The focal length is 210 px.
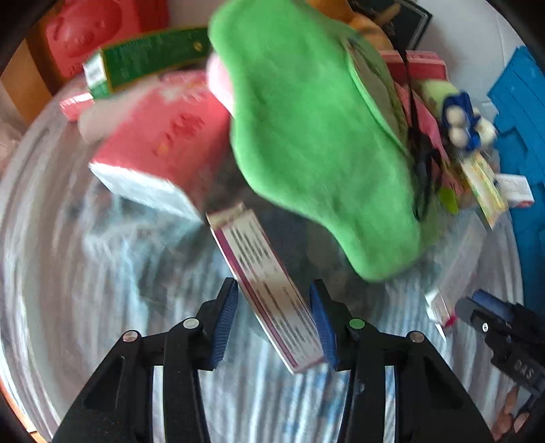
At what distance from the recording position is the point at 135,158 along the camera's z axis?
0.343 ft

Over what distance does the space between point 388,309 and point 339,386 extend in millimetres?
69

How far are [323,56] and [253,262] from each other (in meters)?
0.120

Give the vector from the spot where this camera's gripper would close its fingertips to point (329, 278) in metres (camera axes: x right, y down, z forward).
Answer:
(0.040, -0.001, 0.008)

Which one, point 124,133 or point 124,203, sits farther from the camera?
point 124,203

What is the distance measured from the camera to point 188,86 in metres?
0.130

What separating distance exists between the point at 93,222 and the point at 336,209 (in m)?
0.193

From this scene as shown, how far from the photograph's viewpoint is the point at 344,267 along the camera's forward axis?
0.468ft

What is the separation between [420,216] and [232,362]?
153mm

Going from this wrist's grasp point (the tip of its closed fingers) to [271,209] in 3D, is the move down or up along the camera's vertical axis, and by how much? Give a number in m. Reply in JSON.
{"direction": "up", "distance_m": 0.050}

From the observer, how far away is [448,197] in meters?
0.156

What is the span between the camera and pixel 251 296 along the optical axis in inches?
4.21

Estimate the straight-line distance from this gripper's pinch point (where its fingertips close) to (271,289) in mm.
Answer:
23

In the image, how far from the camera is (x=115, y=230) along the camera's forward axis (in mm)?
135

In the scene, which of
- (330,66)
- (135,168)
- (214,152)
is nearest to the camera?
(330,66)

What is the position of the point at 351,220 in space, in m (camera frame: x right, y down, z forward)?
(0.043, -0.005, 0.107)

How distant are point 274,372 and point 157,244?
12.0 cm

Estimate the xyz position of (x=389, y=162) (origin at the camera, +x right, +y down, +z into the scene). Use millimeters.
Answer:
(64, -37, 96)

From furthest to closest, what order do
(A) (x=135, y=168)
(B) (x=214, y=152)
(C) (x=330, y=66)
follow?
(B) (x=214, y=152) → (A) (x=135, y=168) → (C) (x=330, y=66)

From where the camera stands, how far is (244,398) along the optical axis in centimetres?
10.7

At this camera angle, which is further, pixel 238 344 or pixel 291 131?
pixel 238 344

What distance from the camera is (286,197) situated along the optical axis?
103mm

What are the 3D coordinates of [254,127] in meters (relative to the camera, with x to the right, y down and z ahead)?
(-0.008, -0.051, 0.094)

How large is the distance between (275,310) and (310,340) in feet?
0.087

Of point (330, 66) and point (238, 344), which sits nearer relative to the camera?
point (330, 66)

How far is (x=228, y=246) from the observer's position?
0.385 ft

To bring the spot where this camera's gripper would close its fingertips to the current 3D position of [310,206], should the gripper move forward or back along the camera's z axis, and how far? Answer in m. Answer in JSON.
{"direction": "back", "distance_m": 0.026}
